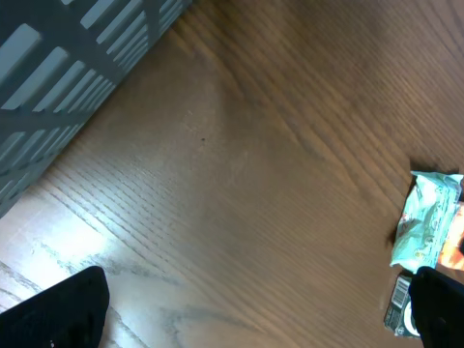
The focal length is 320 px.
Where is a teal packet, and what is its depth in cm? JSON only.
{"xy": [431, 204], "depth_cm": 33.4}
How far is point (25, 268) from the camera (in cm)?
27.3
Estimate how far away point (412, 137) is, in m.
0.35
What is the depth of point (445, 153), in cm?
36.1
